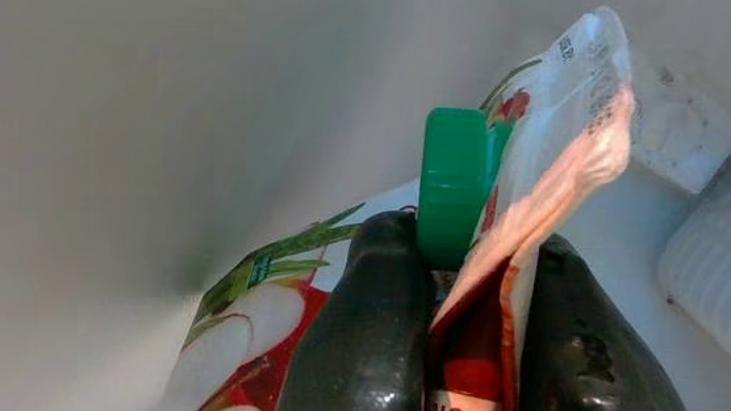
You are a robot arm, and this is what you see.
Side to side, the width of the green cap is about 1.0 cm.
A string stretched from the apple juice pouch to the green cap would measure 1.9 cm.
The distance from the camera to the apple juice pouch comes out to 6.3 cm.
